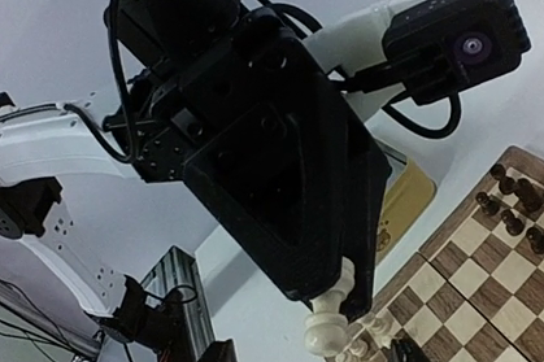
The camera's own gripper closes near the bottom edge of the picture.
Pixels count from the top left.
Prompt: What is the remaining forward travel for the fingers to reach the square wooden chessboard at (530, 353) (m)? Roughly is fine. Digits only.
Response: 0.11

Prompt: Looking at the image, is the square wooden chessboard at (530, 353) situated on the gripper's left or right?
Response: right

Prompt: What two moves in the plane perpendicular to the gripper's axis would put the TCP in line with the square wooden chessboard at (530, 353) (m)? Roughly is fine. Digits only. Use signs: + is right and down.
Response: [0.16, 0.18]

